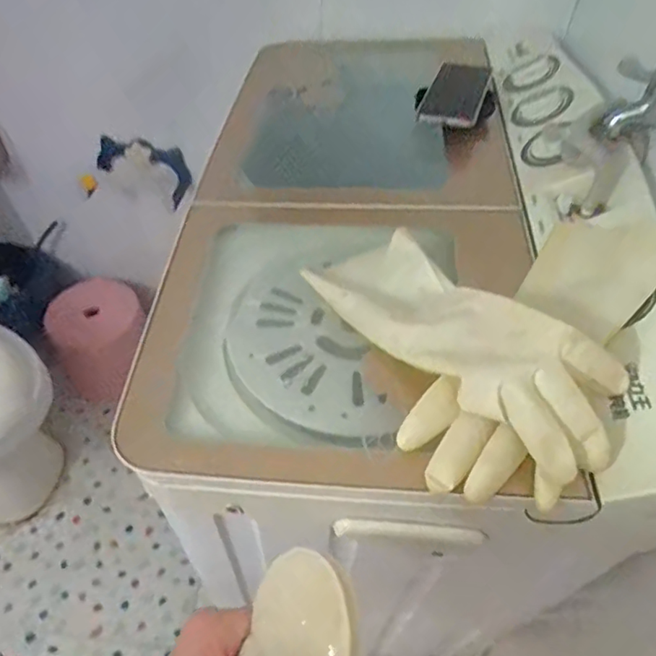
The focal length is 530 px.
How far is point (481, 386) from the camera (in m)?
0.430
